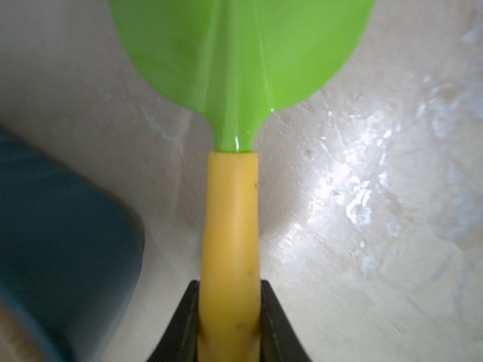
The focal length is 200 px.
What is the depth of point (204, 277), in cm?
7.2
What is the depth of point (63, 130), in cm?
10.8
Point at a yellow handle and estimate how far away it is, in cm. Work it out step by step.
Pixel: (228, 333)
Opposite edges: (202, 256), (259, 258)
Apparent span = sqrt((259 - 202)**2 + (258 - 256)**2) = 57 px
True span ~ 2.0 cm
Depth = focal length * true span / apparent span = 200 * 2.0 / 57 = 7.0 cm
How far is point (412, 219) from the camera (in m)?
0.096
